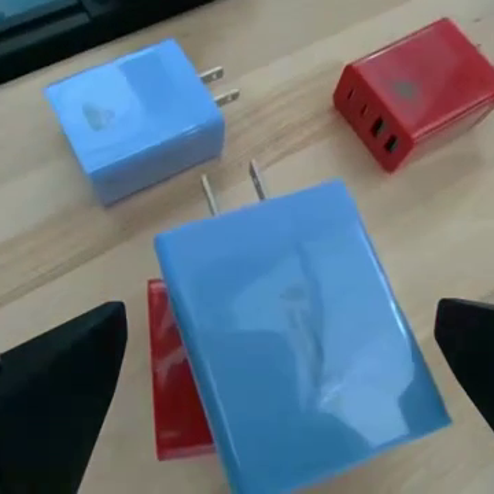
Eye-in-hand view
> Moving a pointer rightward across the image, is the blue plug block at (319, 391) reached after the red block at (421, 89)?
no
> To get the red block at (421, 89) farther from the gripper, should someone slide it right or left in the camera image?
right
